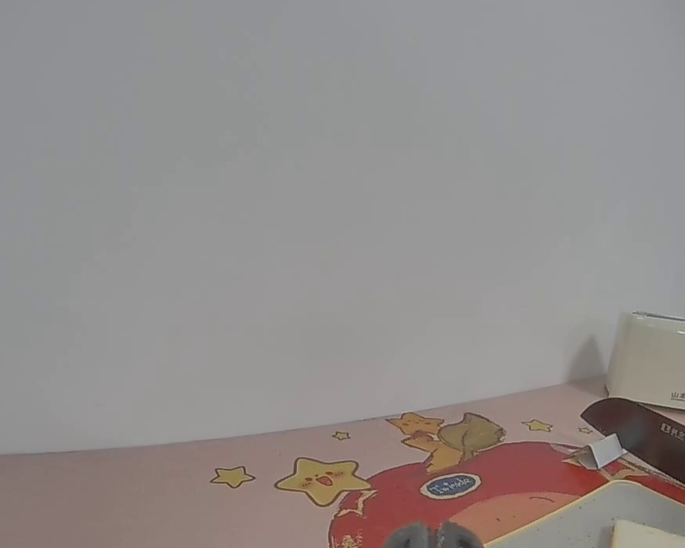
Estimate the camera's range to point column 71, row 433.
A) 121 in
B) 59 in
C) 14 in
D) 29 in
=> C
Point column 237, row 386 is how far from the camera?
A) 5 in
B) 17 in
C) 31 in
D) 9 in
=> B
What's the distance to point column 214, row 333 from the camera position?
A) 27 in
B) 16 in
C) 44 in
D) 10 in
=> B
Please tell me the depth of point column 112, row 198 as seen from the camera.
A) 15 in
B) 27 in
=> A
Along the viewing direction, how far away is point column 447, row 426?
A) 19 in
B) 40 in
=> A
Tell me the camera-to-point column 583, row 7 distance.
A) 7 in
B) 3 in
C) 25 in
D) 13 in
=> C
